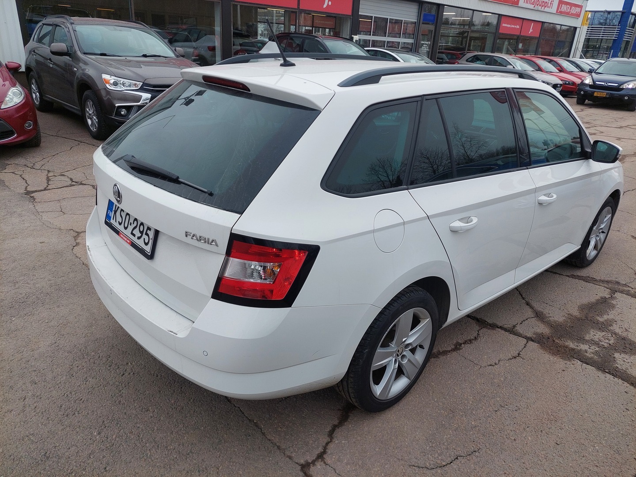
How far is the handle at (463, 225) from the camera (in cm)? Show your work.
Edges: (449, 228), (477, 220)
Physical size ≈ 12.7 cm
Size in the image = √((477 − 449)² + (228 − 220)²) = 29 px
Focal length ≈ 460 px
Depth = focal length × physical size ÷ size in the image = 460 × 12.7 ÷ 29 = 201.4 cm
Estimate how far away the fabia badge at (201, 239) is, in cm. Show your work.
Edges: (184, 233), (218, 243)
Physical size ≈ 10.9 cm
Size in the image = √((218 − 184)² + (243 − 233)²) = 35 px
Depth = focal length × physical size ÷ size in the image = 460 × 10.9 ÷ 35 = 143.3 cm
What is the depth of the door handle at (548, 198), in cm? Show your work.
Edges: (537, 201), (556, 196)
Physical size ≈ 11.0 cm
Size in the image = √((556 − 537)² + (201 − 196)²) = 20 px
Depth = focal length × physical size ÷ size in the image = 460 × 11.0 ÷ 20 = 253.0 cm
